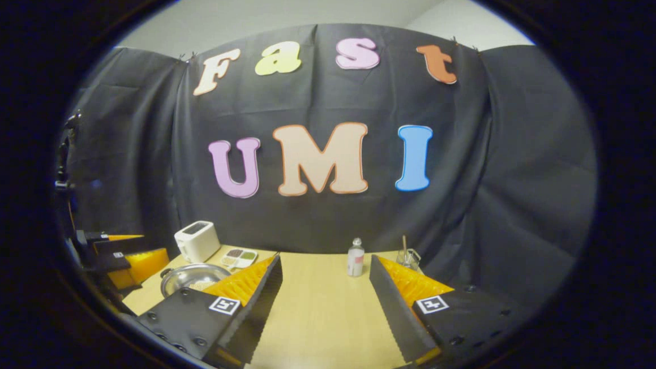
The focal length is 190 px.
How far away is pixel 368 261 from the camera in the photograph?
0.732 m

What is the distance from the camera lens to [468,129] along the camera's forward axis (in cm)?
65.0

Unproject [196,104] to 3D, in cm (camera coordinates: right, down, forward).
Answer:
(-70.4, -48.5, 69.6)

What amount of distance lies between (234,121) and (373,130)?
62.1 cm

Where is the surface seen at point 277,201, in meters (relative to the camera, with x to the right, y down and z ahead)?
(-0.223, 0.086, 0.771)

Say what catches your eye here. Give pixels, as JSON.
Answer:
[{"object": "tabletop", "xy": [326, 327]}]

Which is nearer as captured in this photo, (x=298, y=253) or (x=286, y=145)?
(x=286, y=145)

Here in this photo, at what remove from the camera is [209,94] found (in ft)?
2.244

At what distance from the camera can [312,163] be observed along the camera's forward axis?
2.383ft

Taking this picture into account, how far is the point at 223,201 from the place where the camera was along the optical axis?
0.777 metres

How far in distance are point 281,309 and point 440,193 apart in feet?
2.738

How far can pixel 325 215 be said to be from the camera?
2.570 ft

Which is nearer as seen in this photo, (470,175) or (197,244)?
(197,244)

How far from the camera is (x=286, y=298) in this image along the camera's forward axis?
0.500 metres

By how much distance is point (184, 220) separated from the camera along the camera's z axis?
0.770 metres

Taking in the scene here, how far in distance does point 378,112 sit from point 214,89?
32.39 inches

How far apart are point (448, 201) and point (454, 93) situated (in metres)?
0.623
